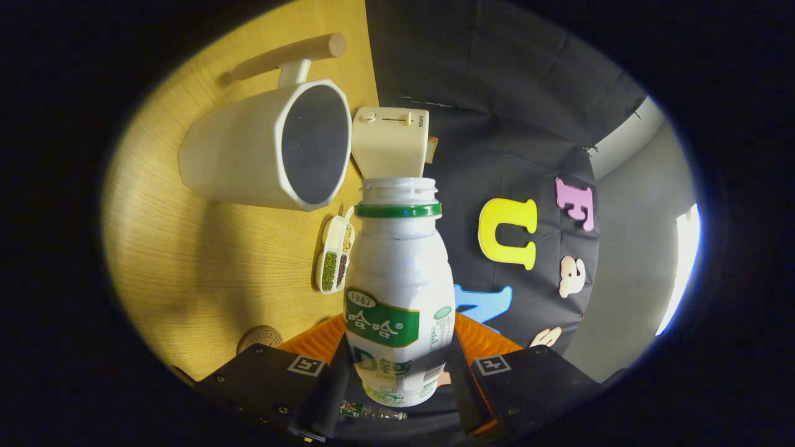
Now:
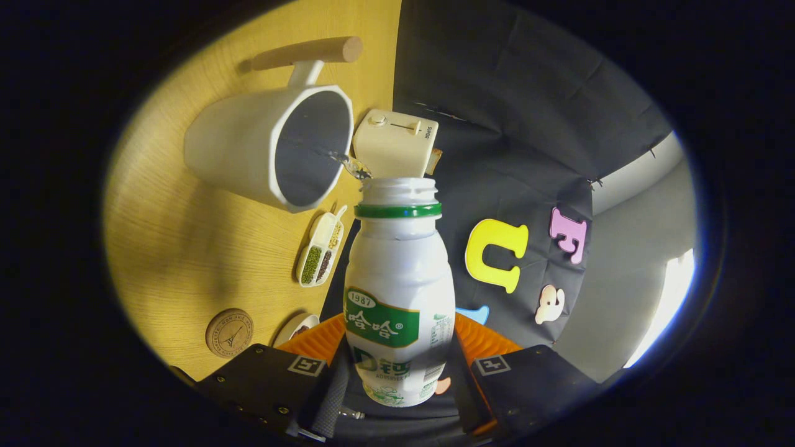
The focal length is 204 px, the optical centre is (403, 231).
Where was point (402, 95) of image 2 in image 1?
[386, 91]
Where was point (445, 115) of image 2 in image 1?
[431, 104]
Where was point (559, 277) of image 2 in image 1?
[575, 247]
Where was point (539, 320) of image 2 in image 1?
[564, 294]
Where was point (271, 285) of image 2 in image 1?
[293, 297]
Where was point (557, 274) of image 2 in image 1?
[572, 244]
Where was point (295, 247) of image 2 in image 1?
[311, 255]
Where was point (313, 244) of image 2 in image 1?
[327, 250]
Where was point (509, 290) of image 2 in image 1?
[528, 267]
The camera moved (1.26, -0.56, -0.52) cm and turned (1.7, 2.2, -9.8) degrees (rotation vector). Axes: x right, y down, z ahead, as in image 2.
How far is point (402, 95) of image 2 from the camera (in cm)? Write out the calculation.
In image 1: (386, 91)
Lens distortion: too large to triangulate
Estimated depth ≈ 84.4 cm
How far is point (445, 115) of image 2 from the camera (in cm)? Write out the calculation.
In image 1: (431, 104)
Lens distortion: too large to triangulate
Estimated depth ≈ 93.0 cm
